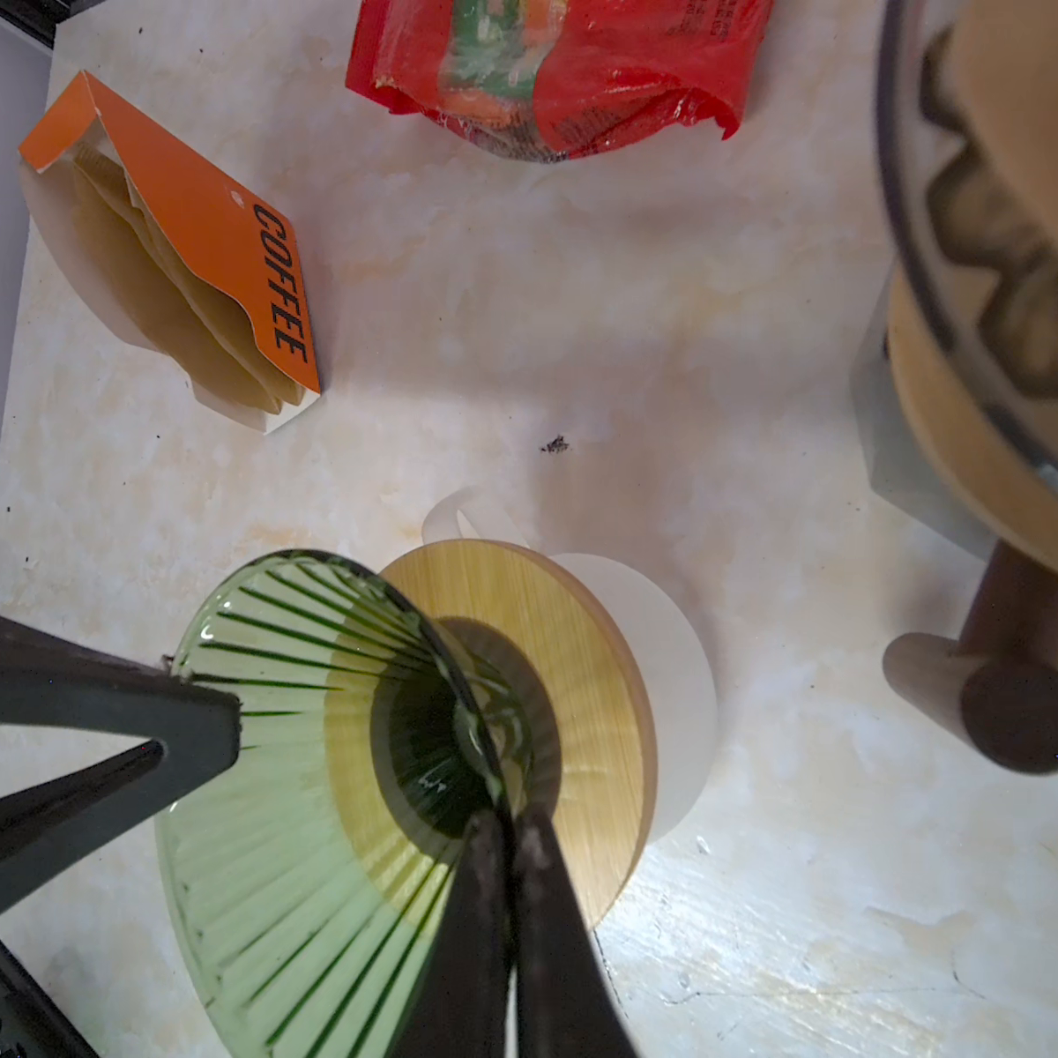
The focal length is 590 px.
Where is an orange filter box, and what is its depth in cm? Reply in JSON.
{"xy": [172, 248], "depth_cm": 26.9}
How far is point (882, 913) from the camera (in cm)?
18.9
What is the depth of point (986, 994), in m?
0.175
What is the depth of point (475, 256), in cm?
28.2
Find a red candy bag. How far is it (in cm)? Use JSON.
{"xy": [547, 78], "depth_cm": 21.9}
